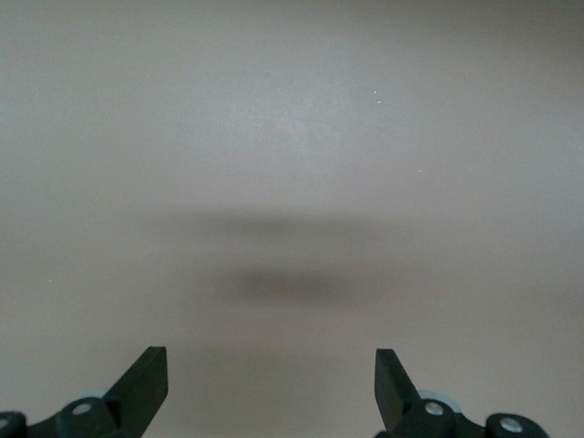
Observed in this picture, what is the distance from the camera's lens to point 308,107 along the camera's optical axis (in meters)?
0.440

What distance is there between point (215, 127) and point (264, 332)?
0.279m

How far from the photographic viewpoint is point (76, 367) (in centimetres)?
49.1

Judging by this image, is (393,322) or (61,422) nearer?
(61,422)

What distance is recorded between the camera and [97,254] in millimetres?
465

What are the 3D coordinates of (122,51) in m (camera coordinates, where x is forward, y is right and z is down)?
(0.427, -0.209, -0.209)

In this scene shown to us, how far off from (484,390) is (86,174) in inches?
24.24

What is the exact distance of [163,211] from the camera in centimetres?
45.7

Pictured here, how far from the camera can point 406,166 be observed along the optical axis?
0.452m

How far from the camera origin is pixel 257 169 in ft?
1.480

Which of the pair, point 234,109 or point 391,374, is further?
point 234,109

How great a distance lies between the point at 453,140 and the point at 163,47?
377 millimetres

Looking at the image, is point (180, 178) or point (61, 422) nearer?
point (61, 422)

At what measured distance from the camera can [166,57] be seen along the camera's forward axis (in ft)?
1.406

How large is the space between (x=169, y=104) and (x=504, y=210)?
450 millimetres

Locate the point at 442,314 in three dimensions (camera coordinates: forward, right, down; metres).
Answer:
(0.485, 0.203, 0.125)

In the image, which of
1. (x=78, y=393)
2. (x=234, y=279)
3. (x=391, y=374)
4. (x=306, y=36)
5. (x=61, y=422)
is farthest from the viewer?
(x=78, y=393)

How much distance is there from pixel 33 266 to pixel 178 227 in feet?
0.667

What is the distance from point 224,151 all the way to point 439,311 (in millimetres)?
358

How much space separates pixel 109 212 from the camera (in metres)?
0.456

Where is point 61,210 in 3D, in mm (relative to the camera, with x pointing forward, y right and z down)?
(456, -302, -18)

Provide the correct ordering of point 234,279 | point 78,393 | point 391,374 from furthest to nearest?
point 78,393 → point 234,279 → point 391,374

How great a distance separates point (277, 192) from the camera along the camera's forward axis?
0.456 metres
